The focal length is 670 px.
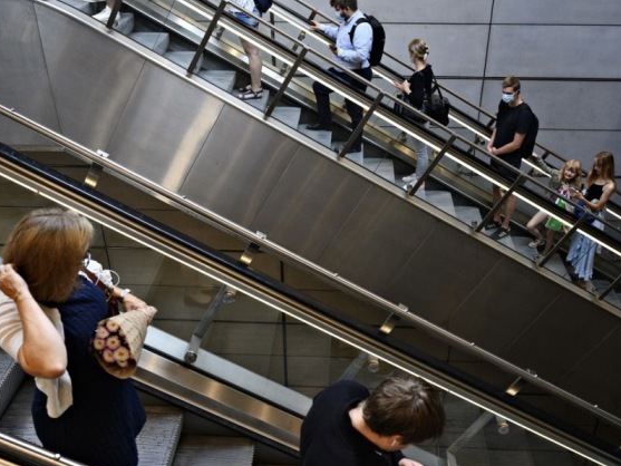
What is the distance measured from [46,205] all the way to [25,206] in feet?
0.32

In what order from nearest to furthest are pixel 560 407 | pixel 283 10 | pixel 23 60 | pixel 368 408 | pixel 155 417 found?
pixel 368 408 < pixel 155 417 < pixel 560 407 < pixel 23 60 < pixel 283 10

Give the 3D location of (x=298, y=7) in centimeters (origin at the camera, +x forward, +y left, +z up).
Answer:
(801, 15, 270)

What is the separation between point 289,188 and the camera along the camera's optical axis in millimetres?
5710

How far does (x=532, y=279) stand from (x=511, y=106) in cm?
158

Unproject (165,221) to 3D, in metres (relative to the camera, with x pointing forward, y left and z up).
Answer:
(5.39, 1.16, 0.09)

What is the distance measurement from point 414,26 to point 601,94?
255 centimetres

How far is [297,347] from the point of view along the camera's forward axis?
331 centimetres

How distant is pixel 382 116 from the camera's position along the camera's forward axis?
221 inches

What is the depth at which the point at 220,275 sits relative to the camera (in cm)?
307

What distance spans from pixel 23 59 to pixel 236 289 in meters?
3.53

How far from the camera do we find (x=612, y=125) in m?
8.58

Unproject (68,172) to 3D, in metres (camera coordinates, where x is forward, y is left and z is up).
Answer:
(3.53, 1.26, 0.32)

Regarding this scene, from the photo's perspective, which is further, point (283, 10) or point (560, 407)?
point (283, 10)

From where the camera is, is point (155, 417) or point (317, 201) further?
point (317, 201)

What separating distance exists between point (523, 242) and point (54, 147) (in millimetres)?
4115

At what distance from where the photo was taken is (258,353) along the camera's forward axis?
3.37 metres

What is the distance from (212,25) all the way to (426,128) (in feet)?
6.54

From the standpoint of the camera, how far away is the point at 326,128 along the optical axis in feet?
19.1

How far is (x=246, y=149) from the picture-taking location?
18.6ft

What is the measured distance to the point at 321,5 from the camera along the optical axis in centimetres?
809

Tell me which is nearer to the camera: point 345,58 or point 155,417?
point 155,417

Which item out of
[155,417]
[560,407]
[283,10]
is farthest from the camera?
[283,10]
